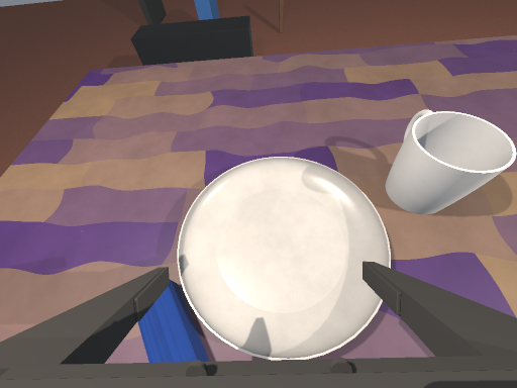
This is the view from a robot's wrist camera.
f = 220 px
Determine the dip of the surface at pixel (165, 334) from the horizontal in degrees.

34

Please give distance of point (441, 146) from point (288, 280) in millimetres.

245

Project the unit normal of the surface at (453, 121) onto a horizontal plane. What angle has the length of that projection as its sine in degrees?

89

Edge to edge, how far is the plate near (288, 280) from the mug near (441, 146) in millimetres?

40

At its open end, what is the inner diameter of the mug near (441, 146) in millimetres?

81

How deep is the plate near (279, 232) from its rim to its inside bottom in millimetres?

25

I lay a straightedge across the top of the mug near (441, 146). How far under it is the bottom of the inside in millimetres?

85

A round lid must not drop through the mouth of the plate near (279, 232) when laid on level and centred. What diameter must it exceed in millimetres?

223

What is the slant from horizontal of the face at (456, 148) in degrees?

86

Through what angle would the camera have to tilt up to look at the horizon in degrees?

56

